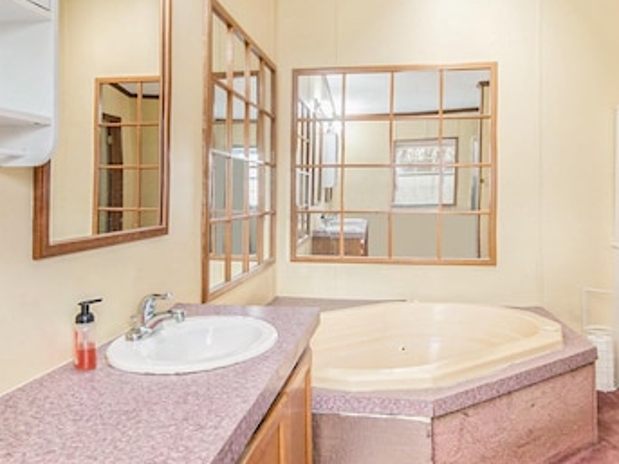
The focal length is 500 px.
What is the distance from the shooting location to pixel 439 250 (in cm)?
330

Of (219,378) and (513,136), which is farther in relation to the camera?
(513,136)

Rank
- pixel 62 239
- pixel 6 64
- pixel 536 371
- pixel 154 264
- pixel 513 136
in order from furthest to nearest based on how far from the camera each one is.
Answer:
pixel 513 136 > pixel 536 371 > pixel 154 264 > pixel 62 239 > pixel 6 64

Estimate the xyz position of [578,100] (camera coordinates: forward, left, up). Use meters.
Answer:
(3.16, -1.70, 0.84)

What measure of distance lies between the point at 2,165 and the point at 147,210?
673 mm

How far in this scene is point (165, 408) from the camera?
38.3 inches

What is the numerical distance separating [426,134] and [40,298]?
308 cm

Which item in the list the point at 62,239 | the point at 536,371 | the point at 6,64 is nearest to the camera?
the point at 6,64

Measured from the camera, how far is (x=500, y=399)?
2006 mm

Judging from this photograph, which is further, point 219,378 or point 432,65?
point 432,65

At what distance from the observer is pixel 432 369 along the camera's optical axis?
1965 millimetres

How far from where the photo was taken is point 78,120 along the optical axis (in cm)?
130

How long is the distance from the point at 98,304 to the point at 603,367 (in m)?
2.95

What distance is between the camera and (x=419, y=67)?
3291mm

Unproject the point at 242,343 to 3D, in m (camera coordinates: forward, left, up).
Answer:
(1.51, 0.20, -0.34)

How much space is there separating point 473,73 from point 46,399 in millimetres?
3142

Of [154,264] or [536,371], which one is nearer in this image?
[154,264]

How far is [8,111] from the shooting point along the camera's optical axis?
2.93 feet

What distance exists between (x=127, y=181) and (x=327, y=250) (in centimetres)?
214

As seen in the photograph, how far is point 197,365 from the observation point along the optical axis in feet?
3.82

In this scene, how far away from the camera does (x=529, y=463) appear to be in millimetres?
2131

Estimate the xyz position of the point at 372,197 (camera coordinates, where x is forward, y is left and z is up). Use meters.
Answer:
(3.96, -0.50, 0.27)

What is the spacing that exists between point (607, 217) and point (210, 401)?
9.94 ft
